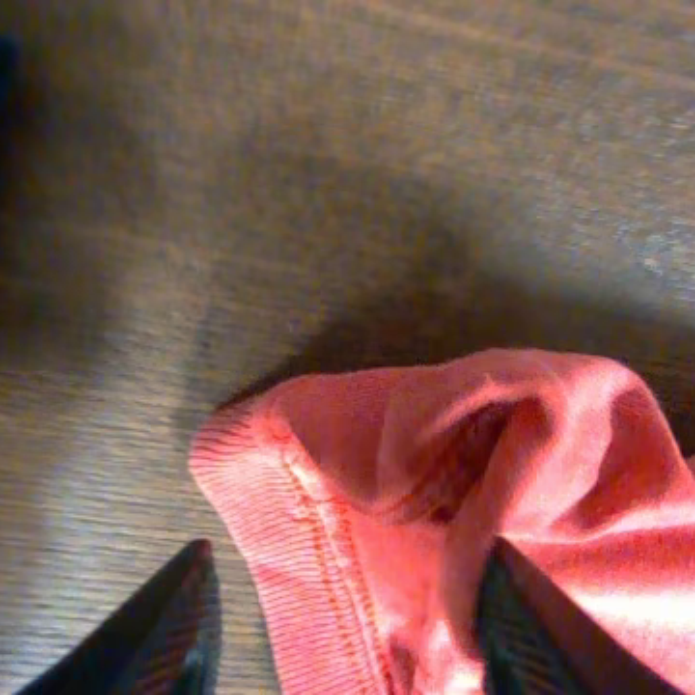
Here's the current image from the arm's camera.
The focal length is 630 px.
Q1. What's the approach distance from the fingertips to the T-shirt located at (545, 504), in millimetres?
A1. 14 mm.

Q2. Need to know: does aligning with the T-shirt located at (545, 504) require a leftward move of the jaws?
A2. No.

